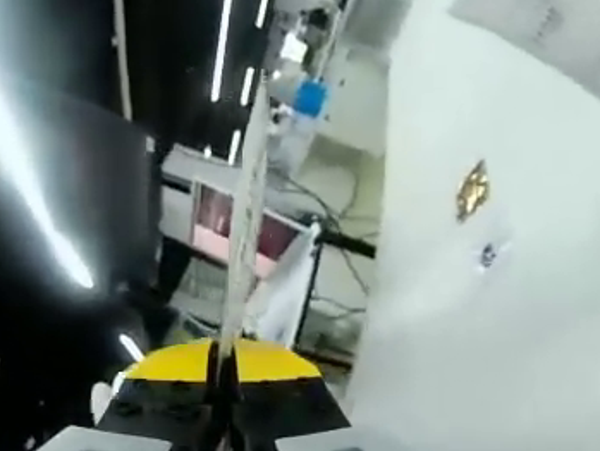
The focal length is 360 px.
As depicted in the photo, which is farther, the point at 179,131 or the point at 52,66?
the point at 179,131

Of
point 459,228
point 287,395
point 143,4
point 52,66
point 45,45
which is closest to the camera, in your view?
point 287,395

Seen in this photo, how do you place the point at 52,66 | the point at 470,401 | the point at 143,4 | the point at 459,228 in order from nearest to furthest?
the point at 470,401 < the point at 459,228 < the point at 52,66 < the point at 143,4

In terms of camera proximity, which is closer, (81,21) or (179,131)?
(81,21)

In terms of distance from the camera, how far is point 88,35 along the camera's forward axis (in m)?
2.251

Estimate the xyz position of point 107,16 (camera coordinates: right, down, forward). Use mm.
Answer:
(-1521, -1713, 2319)

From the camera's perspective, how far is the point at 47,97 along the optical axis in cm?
46.7

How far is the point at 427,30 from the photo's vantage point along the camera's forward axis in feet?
2.436

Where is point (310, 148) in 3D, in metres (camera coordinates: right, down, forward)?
(0.114, -0.771, 3.661)

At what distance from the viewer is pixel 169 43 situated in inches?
141.91

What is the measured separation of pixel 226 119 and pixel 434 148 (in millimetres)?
5046

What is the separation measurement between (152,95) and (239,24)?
1935mm

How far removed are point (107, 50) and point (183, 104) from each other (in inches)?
79.21

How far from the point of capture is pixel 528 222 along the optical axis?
11.83 inches

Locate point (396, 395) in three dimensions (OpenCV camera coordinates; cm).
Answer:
(13.0, 21.5, 41.9)

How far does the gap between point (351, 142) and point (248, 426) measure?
3146 millimetres

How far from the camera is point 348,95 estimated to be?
2659 millimetres

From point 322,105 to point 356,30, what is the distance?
3.544 feet

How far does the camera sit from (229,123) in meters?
5.233

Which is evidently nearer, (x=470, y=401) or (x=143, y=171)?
(x=470, y=401)

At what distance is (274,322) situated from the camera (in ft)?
2.436

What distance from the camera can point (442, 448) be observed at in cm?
28.4

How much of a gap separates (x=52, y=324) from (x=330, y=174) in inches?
125.66
